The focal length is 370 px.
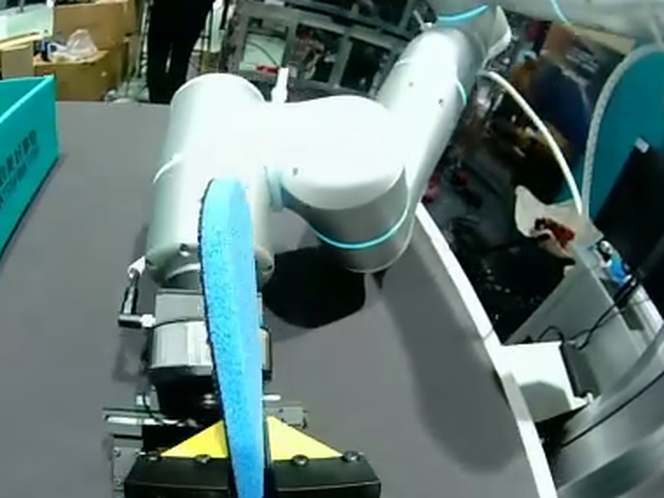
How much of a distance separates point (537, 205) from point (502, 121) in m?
2.779

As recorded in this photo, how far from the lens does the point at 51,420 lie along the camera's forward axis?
211 millimetres

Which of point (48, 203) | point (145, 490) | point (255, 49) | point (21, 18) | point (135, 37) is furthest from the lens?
point (21, 18)

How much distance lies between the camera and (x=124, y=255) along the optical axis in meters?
0.367

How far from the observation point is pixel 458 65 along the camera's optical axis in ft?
1.286

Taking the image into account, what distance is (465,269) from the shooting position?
1.886 m

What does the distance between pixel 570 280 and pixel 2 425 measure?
1.312 meters

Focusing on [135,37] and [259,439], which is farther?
[135,37]

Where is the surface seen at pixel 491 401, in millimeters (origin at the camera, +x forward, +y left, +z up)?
(393, -201, -175)

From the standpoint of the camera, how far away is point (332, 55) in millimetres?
1993

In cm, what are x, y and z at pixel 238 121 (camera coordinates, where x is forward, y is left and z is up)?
(27.9, 7.2, 10.4)

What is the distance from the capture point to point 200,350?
0.521 feet

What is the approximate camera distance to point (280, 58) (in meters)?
2.129

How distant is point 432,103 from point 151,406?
0.375m

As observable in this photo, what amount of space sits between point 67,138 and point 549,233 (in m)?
1.966

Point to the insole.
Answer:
(231, 306)

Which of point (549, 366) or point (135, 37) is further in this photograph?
point (135, 37)

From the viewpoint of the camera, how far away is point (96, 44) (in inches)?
78.87
